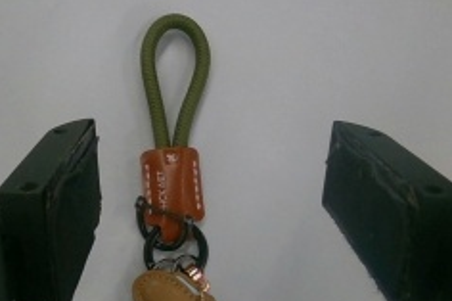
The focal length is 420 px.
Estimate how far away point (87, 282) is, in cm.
17.8
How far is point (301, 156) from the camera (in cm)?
20.2
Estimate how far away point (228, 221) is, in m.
0.191
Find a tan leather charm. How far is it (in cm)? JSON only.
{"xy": [171, 175], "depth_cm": 18.0}
